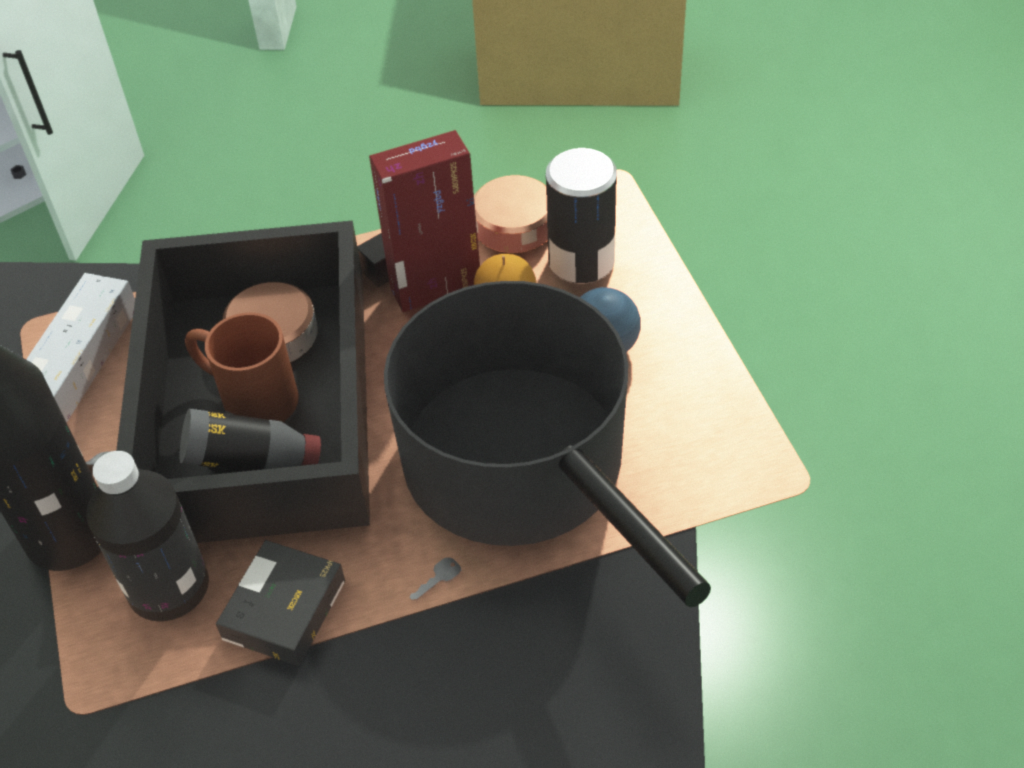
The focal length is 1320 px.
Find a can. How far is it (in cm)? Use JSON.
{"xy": [512, 214], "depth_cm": 131.5}
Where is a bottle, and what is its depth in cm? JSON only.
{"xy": [244, 443], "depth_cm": 108.7}
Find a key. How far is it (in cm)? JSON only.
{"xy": [441, 574], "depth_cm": 108.8}
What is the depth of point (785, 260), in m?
2.423
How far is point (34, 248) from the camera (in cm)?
252.9
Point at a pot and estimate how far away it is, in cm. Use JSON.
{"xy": [519, 407], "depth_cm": 119.7}
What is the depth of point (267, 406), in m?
1.173
